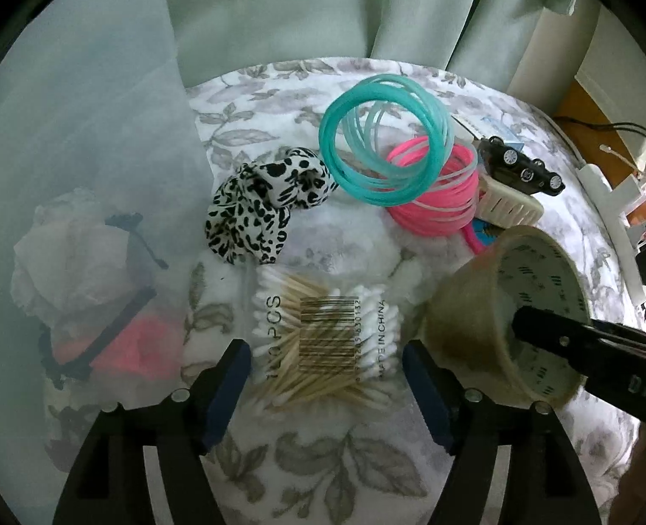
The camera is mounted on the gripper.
[request] Measure the spot at pixel (215, 214) to the spot at pixel (315, 497), straight line. Report lengths in centimeters. Round it. Tell me briefly.
[reply] Estimated: 16 cm.
[request] distance from camera to the spot at pixel (220, 471) in centimeters? Round it. Tell me briefly.
[reply] 9 cm, roughly.
[request] Estimate depth: the spot at pixel (519, 350). Report lengths in centimeters. Round it. Tell me briefly.
[reply] It's about 12 cm away.
[request] Looking at this photo, is the spot at pixel (215, 214) or the spot at pixel (192, 94) farther from where the picture was taken? Tell me briefly.
[reply] That would be the spot at pixel (192, 94).
[request] camera to the spot at pixel (304, 282) distance pls
Report lengths in centimeters. Round it. Tell me briefly.
[reply] 11 cm from the camera.
[request] closer one? the spot at pixel (315, 497) / the spot at pixel (425, 292)
Tell me briefly.
[reply] Going with the spot at pixel (315, 497).
[request] Give me the direct distance from the spot at pixel (192, 94) to the spot at pixel (425, 292). Report lengths in centimeters. Round it. Tell me briefly.
[reply] Straight line: 35 cm.
